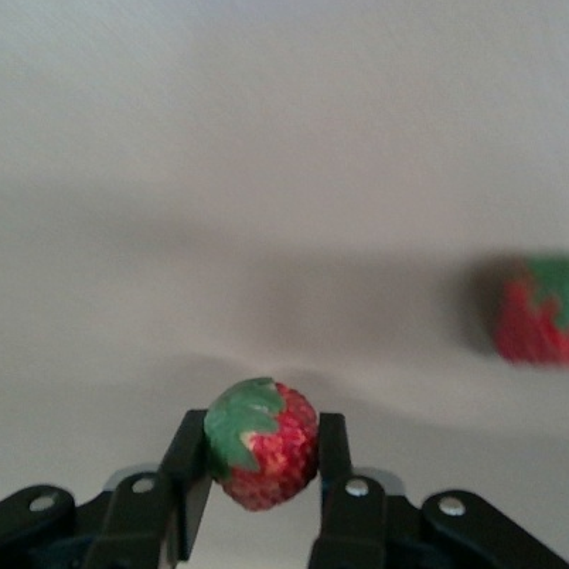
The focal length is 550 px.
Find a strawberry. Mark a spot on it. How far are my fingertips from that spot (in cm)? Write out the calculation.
Where the fingertips would meet: pixel (267, 445), depth ≈ 16.4 cm
Strawberry: pixel (261, 426), depth ≈ 13.6 cm
Ahead = object depth − fingertip depth = 13.6 − 16.4 = -2.8 cm
Right of the fingertips ≈ 0.0 cm
Down from the fingertips ≈ -1.5 cm
Straight-line distance = √(ahead² + right² + down²) = √((-2.8)² + 0.0² + (-1.5)²) = 3.2 cm
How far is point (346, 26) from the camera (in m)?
0.155
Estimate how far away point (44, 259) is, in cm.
17.2
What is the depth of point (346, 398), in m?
0.177
